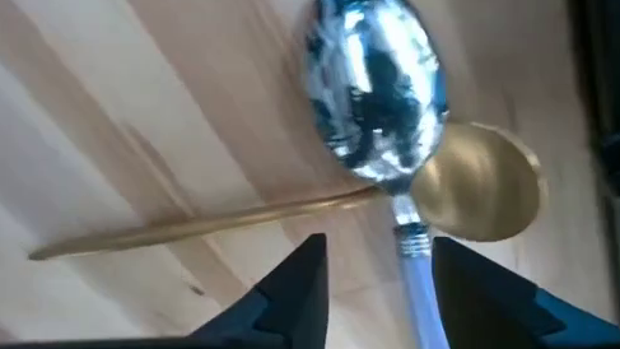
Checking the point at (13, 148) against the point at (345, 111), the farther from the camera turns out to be the point at (13, 148).
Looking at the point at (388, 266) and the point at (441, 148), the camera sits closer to the point at (441, 148).
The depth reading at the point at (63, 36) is 4.6 in.
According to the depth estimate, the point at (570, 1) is 3.7 in from the camera.
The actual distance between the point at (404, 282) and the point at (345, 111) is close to 2.9 in.
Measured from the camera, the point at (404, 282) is 5.8 in away.
